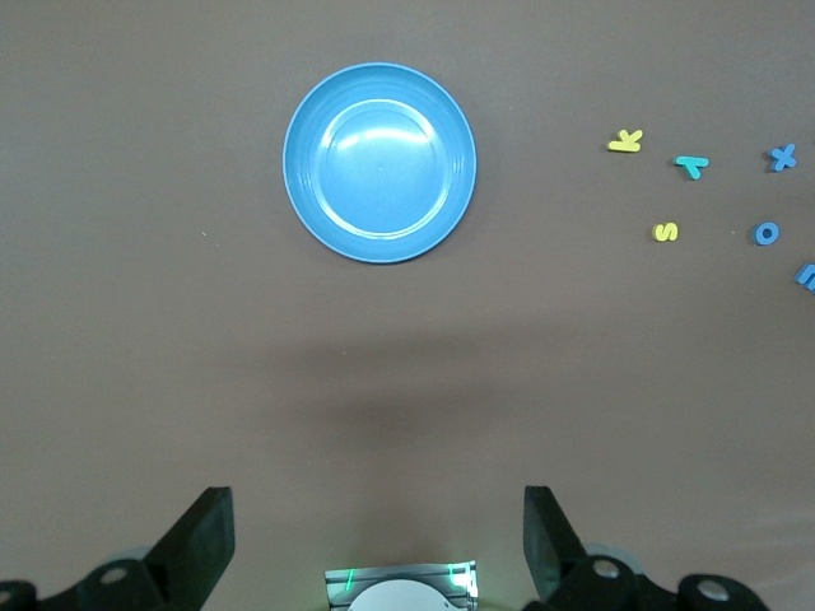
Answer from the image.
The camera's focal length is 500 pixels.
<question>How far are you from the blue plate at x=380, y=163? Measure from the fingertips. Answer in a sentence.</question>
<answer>The separation between the fingertips and the blue plate at x=380, y=163 measures 414 millimeters.</answer>
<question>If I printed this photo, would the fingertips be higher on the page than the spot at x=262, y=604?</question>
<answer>Yes.</answer>
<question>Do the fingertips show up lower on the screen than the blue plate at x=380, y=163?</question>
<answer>Yes.</answer>
